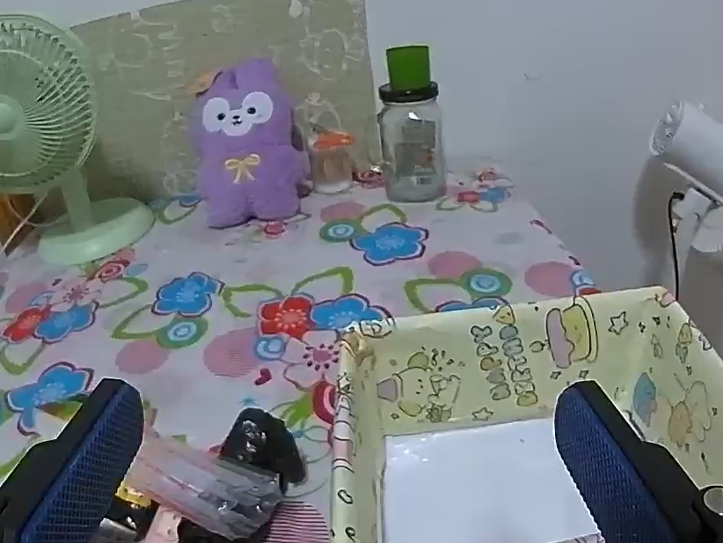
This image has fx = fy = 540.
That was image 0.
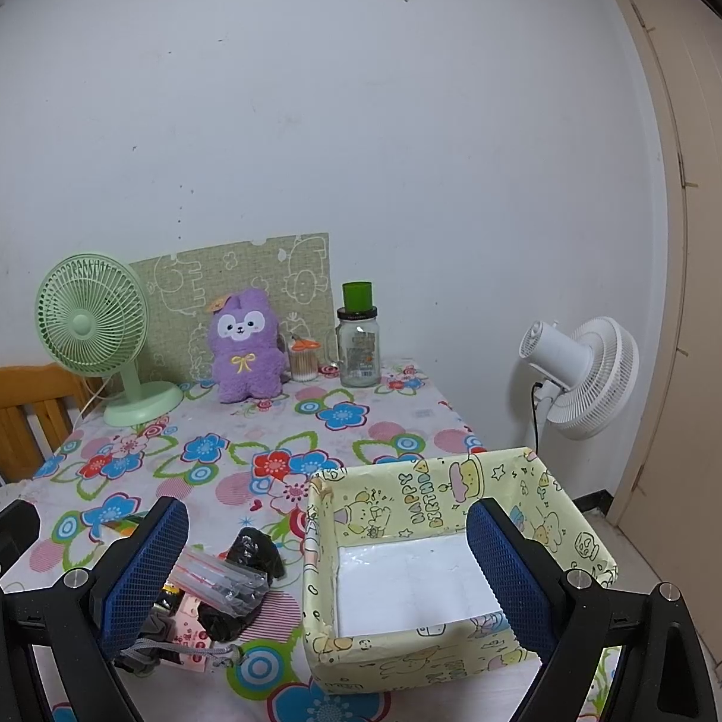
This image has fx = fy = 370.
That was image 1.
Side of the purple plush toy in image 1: left.
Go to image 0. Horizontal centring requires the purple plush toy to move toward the right.
